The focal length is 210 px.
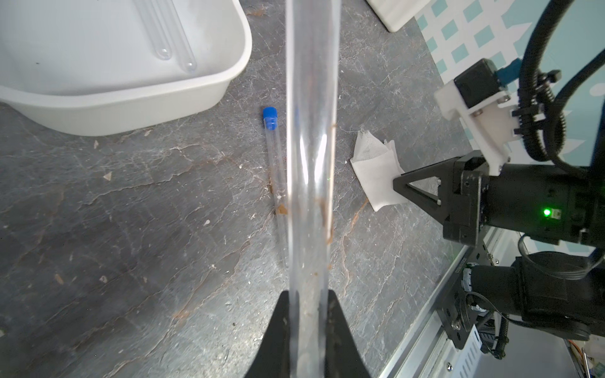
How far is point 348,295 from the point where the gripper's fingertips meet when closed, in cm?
16.2

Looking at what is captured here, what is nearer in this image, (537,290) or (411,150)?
(537,290)

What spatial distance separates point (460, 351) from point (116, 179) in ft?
1.512

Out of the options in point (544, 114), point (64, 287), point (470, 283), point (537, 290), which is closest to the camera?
point (64, 287)

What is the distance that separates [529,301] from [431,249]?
11.9 centimetres

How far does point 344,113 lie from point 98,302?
0.996 ft

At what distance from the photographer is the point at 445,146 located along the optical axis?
44.3cm

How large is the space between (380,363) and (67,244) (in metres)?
0.300

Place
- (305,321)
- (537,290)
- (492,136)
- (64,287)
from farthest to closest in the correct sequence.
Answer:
(537,290), (492,136), (64,287), (305,321)

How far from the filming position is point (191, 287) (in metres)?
0.165

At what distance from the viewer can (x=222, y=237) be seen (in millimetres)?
185

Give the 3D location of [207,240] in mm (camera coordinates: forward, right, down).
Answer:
(178, -82, 45)

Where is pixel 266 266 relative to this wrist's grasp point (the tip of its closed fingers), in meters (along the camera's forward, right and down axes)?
(0.102, -0.036, 0.022)

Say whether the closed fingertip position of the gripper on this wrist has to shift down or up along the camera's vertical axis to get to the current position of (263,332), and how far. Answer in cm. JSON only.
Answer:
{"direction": "down", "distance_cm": 7.1}

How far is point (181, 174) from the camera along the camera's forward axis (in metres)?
0.179

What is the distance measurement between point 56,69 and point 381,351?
38.1cm

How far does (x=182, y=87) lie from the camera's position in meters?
0.134

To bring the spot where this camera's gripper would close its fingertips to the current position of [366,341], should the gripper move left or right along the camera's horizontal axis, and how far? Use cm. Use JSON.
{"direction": "right", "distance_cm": 6.8}

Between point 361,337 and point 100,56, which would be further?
point 361,337

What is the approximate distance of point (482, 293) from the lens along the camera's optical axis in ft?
1.048

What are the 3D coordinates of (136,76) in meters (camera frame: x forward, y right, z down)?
(0.177, -0.142, -0.084)

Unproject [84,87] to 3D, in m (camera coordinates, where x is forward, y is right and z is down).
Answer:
(0.158, -0.165, -0.067)

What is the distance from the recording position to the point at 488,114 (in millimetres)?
185

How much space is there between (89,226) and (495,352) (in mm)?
550

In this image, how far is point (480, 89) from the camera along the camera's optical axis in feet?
0.601

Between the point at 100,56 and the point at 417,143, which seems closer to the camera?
the point at 100,56

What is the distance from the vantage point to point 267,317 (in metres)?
0.187
